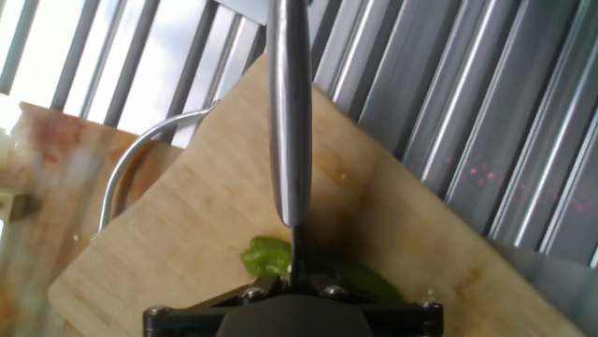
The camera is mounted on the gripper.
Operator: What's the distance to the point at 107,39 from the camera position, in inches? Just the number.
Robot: 11.8
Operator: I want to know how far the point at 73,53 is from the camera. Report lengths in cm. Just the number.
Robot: 30.1
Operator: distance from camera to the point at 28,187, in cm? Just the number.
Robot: 30.4
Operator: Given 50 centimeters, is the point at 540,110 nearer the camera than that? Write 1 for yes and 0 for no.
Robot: 1
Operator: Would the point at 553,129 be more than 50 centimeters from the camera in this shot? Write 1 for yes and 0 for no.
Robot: 0
